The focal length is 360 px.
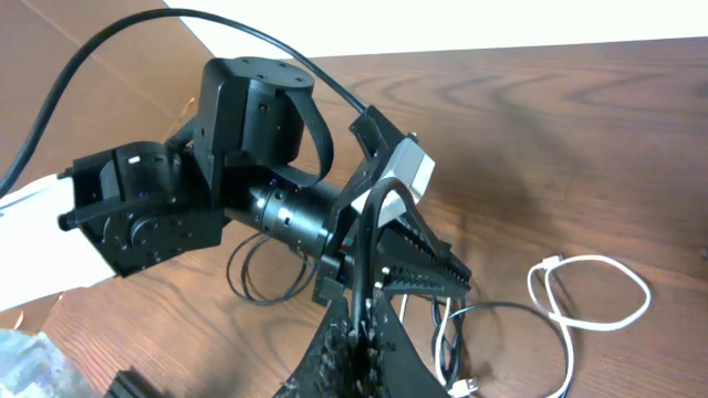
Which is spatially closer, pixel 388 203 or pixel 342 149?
pixel 388 203

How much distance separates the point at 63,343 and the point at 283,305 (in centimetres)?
55.2

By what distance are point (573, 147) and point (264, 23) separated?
27.32 inches

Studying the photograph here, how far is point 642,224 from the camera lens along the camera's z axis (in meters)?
0.40

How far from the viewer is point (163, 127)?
0.97 metres

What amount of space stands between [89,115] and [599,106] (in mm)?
1021

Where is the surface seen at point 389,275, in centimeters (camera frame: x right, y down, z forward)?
(2.8, 5.5, 25.3)

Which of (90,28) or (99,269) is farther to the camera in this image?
(90,28)

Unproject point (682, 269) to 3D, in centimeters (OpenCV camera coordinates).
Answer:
(34.2, 7.4, 36.7)

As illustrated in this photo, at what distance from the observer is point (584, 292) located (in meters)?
0.39

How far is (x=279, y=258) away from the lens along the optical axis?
0.60 m

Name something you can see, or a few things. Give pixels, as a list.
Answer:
- black cable (362, 249)
- cable plug (465, 384)

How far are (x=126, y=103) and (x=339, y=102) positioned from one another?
56.3 cm

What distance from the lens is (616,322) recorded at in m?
0.37

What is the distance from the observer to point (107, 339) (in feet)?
2.27

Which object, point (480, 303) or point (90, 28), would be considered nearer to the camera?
point (480, 303)

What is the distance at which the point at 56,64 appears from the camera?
771 millimetres

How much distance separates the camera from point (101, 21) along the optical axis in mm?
810
